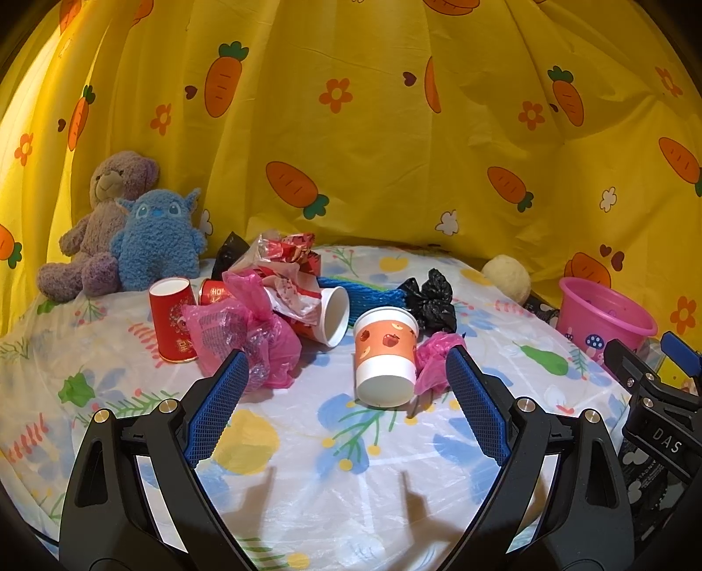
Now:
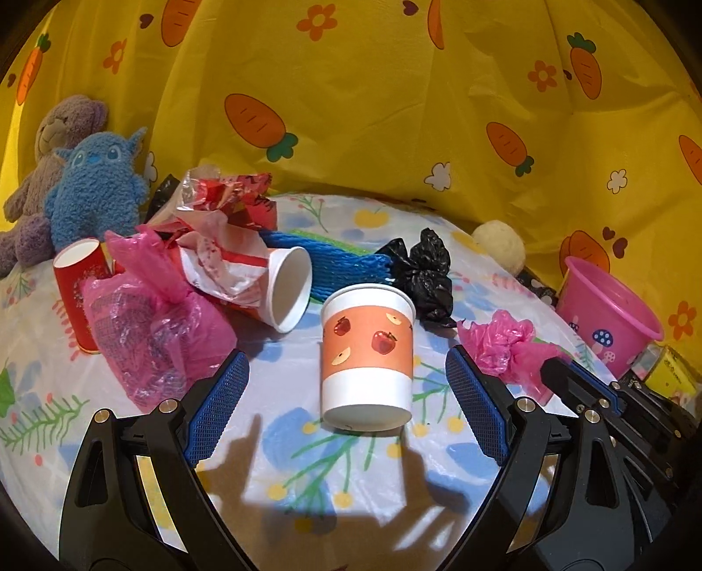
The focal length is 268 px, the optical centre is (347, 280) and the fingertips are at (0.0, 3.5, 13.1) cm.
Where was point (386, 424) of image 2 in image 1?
[402, 399]
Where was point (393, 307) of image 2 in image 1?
[399, 320]
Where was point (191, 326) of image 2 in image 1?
[274, 334]
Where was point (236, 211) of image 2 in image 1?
[303, 262]
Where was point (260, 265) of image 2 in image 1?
[317, 298]
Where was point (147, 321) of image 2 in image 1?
[241, 332]
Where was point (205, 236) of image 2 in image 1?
[284, 278]
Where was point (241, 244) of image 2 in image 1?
[306, 283]
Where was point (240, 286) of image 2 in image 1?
[307, 309]
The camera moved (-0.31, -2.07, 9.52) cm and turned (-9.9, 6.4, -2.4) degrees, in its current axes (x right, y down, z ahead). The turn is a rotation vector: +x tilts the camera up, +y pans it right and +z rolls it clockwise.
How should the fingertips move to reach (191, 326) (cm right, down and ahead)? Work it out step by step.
In image 1: (274, 334)
Lens distortion: too large to triangulate
Depth ≈ 13.1 cm
Right of the camera ≈ -8.8 cm
Down from the camera ≈ 2.6 cm
From the fingertips = (right, down, depth) - fingertips = (-8.8, 2.6, 13.1) - (0.0, 3.5, 13.1) = (-8.8, -0.9, 0.0) cm
Would closing now pinch that exact spot? no
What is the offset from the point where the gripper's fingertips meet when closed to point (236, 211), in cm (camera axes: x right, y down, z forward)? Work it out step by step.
In image 1: (303, 262)
Lens distortion: too large to triangulate
Depth ≈ 14.2 cm
Right of the camera ≈ -6.4 cm
Down from the camera ≈ -4.0 cm
From the fingertips = (right, down, depth) - fingertips = (-6.4, -4.0, 14.2) - (0.0, 3.5, 13.1) = (-6.4, -7.5, 1.1) cm
Would closing now pinch that exact spot? no
